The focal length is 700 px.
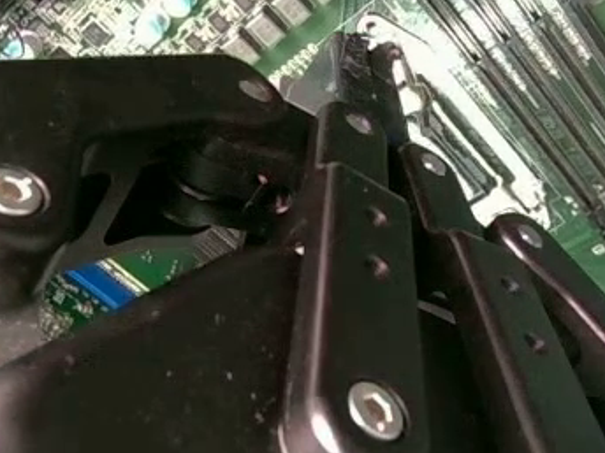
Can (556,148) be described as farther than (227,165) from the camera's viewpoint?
Yes

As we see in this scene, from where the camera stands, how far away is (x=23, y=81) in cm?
9.1

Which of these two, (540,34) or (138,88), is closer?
(138,88)

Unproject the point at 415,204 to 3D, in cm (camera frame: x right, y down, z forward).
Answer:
(2.0, -0.4, 12.4)

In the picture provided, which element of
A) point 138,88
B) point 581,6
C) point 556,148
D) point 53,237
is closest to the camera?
point 53,237

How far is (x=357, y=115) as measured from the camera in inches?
5.28

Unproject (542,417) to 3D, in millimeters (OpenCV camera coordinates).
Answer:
(28, 22, 81)

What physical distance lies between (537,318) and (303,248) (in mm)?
35

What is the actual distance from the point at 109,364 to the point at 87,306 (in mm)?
198

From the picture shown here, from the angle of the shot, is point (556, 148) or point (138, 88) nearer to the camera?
point (138, 88)

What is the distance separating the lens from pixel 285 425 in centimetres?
7.0

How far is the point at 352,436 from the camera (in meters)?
0.07

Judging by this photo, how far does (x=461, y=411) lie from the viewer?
0.09 m

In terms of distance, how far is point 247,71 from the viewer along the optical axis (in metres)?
0.13

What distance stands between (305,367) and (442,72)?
0.517 ft

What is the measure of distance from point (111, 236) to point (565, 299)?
7.6 cm

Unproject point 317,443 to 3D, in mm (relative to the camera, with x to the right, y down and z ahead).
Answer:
(1, 20, 65)

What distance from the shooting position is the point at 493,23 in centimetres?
20.1

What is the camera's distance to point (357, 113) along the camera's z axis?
5.31 inches

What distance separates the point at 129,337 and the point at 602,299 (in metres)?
0.09

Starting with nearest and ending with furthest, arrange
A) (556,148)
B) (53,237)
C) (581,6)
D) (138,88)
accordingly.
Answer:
(53,237) → (138,88) → (581,6) → (556,148)

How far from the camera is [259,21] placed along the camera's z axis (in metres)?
0.20

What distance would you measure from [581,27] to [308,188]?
132 millimetres
